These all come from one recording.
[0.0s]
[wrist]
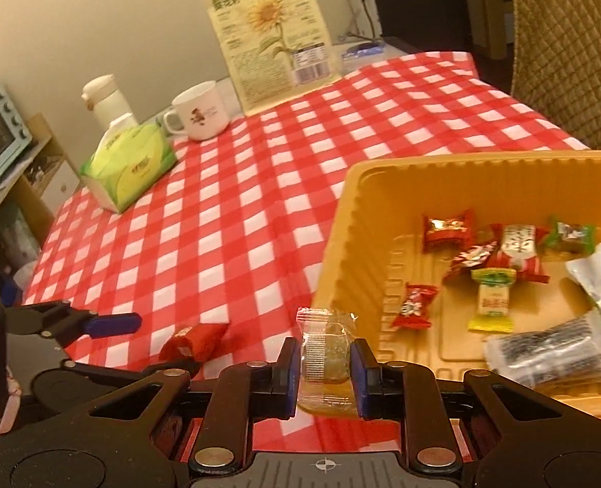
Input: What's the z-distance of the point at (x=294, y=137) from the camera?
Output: 52.9 cm
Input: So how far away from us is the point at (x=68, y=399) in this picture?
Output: 16.8 cm
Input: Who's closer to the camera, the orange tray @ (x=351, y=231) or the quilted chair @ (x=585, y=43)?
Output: the orange tray
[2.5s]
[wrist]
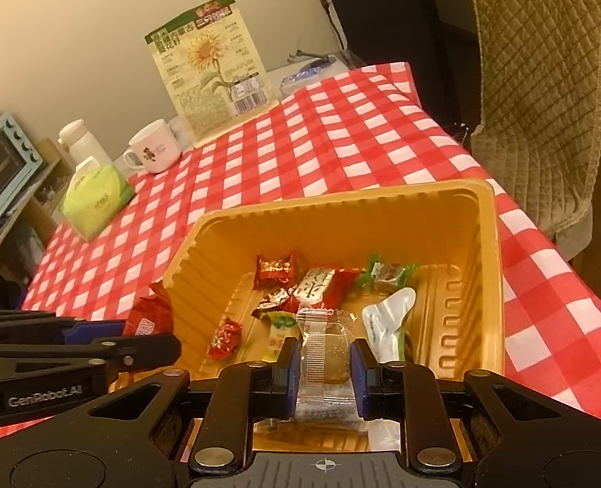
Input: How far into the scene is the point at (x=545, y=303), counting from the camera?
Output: 23.2 cm
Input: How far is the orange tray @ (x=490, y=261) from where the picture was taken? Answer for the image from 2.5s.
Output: 20.3 cm
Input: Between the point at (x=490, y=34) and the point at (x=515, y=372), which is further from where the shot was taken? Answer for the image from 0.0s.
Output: the point at (x=490, y=34)
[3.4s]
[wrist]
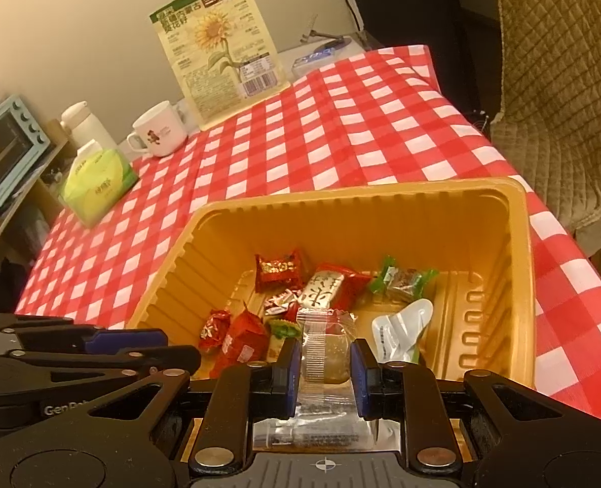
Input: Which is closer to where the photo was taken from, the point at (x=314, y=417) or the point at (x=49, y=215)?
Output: the point at (x=314, y=417)
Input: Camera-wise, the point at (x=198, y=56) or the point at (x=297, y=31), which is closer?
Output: the point at (x=198, y=56)
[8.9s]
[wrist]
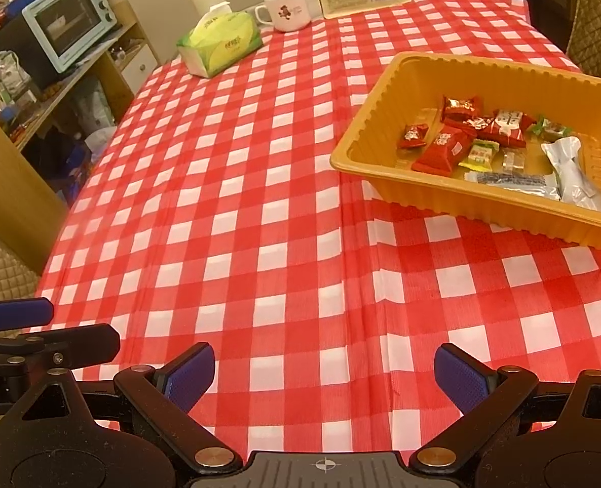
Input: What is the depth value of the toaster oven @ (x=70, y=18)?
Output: 104.0 cm
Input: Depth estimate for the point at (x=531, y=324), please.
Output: 23.7 cm
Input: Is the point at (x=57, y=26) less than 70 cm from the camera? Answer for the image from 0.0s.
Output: nope
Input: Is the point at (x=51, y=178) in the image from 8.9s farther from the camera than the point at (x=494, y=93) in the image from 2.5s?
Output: yep
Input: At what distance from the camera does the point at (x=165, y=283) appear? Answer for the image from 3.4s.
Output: 29.7 cm
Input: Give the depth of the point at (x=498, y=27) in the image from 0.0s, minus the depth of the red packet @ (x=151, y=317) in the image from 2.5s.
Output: 203.6 cm
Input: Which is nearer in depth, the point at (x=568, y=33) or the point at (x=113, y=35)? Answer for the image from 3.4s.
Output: the point at (x=568, y=33)
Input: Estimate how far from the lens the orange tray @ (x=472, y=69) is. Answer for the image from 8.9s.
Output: 35.4 cm
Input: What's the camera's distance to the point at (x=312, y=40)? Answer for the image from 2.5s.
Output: 123.5 cm
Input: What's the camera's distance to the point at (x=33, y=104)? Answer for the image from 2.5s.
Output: 119.6 cm
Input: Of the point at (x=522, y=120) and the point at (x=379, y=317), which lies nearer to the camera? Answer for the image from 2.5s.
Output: the point at (x=379, y=317)
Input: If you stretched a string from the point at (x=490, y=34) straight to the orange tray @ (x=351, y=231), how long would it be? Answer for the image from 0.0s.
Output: 289.3 cm
